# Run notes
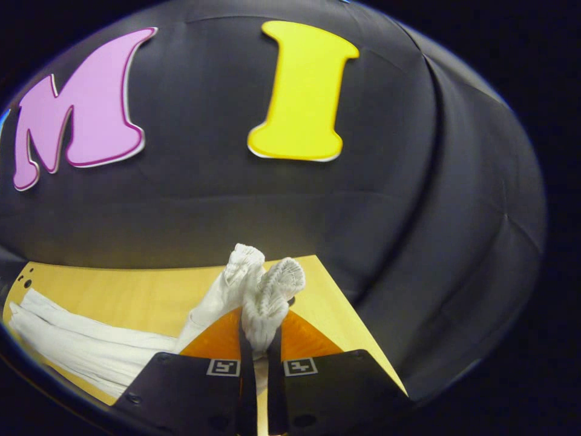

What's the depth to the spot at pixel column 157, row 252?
around 17.9 in

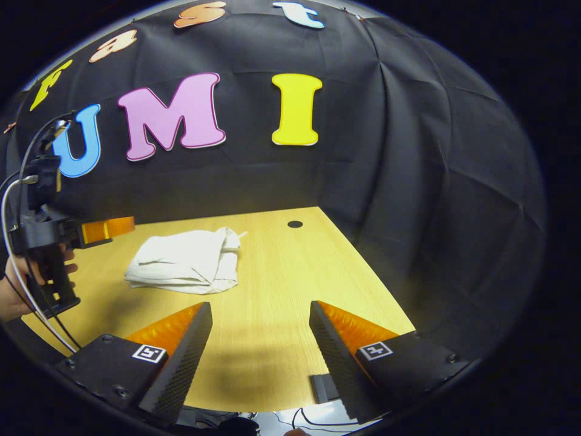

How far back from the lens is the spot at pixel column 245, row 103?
around 19.7 in

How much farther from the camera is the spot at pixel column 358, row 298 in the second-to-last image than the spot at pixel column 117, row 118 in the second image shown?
18.2 in

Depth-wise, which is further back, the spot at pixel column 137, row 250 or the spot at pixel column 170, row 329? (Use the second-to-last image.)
the spot at pixel column 137, row 250

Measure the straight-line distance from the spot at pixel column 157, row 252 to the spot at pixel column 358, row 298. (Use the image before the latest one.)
around 34.9 in

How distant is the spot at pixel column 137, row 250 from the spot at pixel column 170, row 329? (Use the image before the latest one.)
around 10.8 in

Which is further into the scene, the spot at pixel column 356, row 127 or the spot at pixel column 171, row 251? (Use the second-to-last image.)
the spot at pixel column 171, row 251

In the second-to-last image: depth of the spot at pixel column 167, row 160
around 11.2 in

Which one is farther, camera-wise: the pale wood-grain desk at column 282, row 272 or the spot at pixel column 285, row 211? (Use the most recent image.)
the spot at pixel column 285, row 211

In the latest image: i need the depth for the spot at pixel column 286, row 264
around 19.1 in

